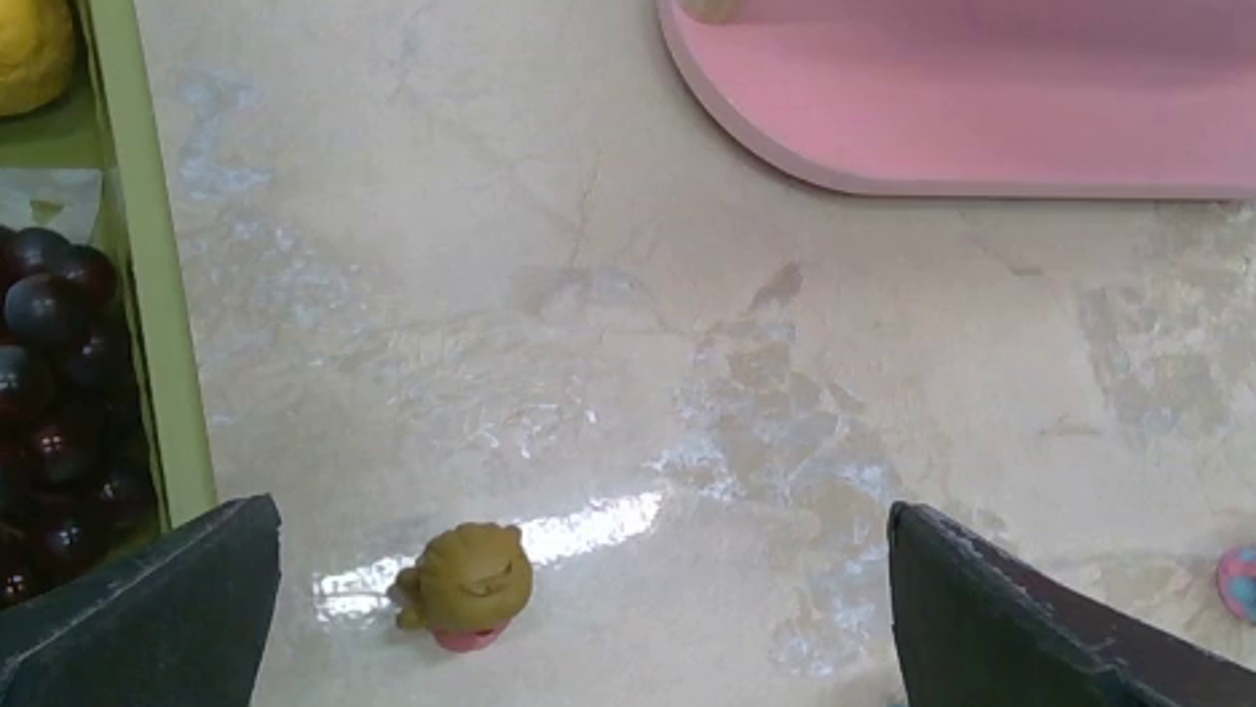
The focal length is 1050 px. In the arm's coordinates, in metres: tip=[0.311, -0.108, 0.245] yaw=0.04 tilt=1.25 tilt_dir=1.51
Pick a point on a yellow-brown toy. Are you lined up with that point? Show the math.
Yellow-brown toy: at (467, 587)
Spot straight below the gripper: (416, 671)
Offset right in the picture ≈ 0.009 m
Offset up in the picture ≈ 0.021 m
Picture right, in the arm's axes = (cos(yaw), sin(yaw)) = (cos(0.04), sin(0.04)) = (0.999, 0.040)
Picture up, in the arm's axes = (-sin(yaw), cos(yaw)) = (-0.040, 0.999)
Move = offset right × picture right + offset up × picture up = 0.009 × (0.999, 0.040) + 0.021 × (-0.040, 0.999) = (0.008, 0.021) m
Goal = tip + move = (0.311, -0.108) + (0.008, 0.021) = (0.319, -0.087) m
Length of the move = √(0.008² + 0.021²) = 0.022 m
Lined up (within 0.02 m)? 0.022 ≥ 0.02, so no
